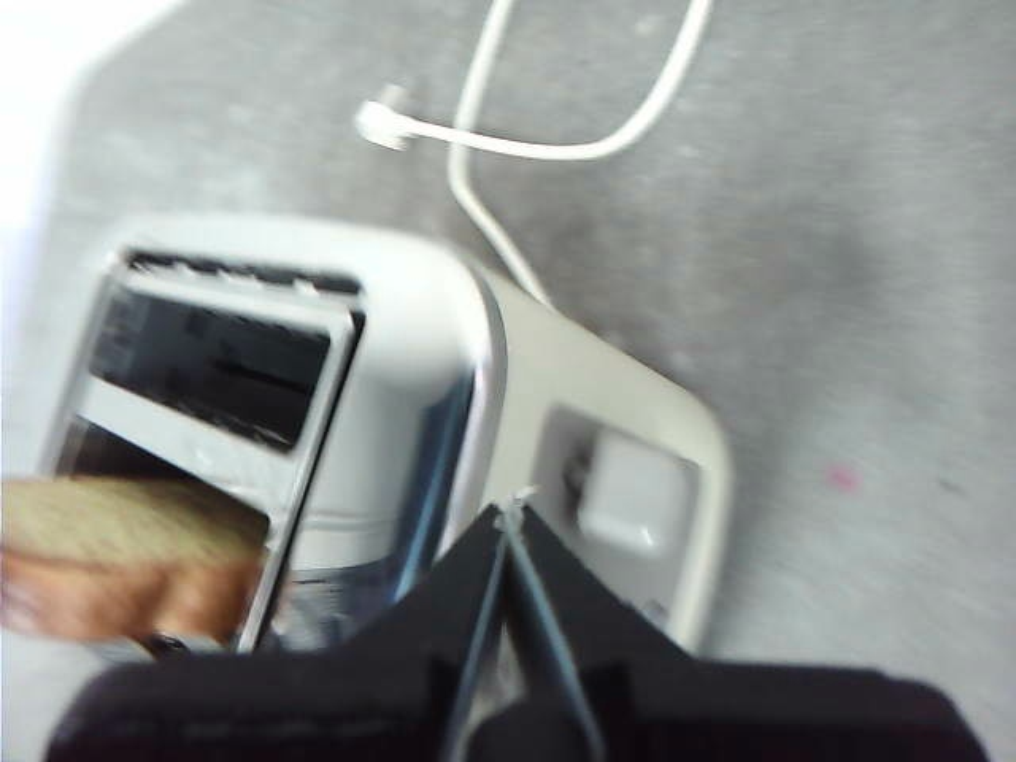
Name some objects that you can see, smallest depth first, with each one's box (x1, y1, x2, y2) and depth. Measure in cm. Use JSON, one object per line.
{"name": "white toaster", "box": [48, 216, 732, 651], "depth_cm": 18.4}
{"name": "bread slice", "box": [0, 476, 268, 640], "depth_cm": 19.0}

